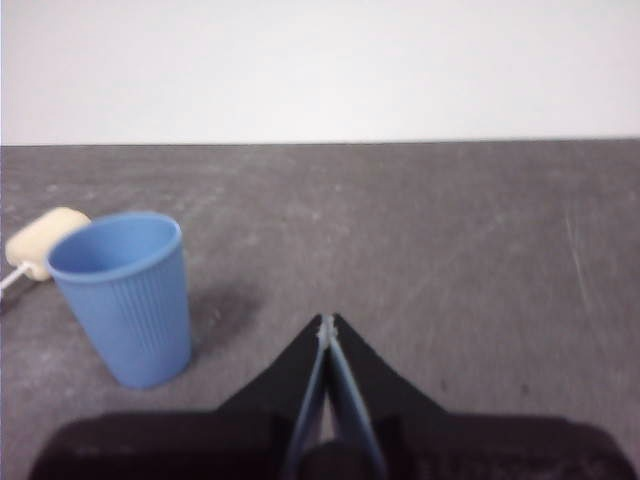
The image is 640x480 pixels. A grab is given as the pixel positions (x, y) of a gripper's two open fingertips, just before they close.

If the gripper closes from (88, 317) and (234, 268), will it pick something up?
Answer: No

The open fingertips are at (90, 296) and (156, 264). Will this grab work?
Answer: No

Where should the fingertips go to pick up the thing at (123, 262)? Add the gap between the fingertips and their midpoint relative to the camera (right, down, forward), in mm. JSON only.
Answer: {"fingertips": [[51, 305], [195, 258]], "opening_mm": 90, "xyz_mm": [-131, 27, 297]}

